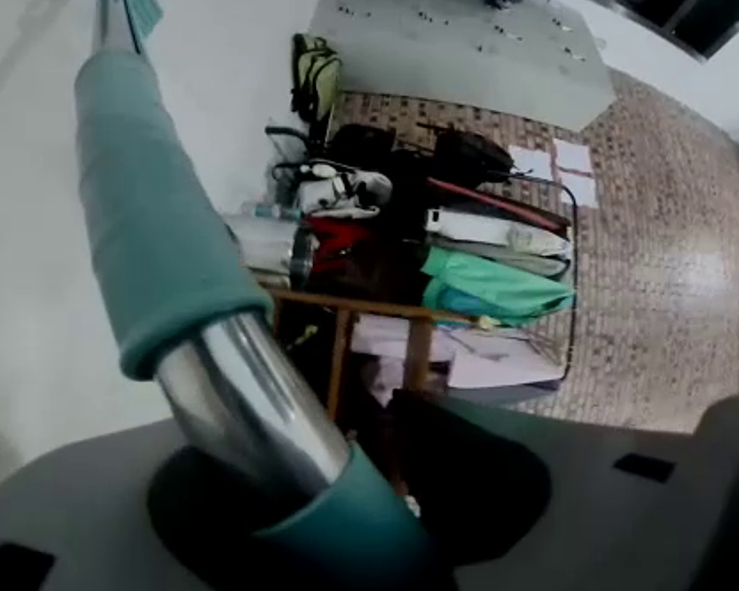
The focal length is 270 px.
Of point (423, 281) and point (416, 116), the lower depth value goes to point (423, 281).
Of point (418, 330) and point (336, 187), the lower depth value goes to point (418, 330).
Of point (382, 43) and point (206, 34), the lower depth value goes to point (206, 34).
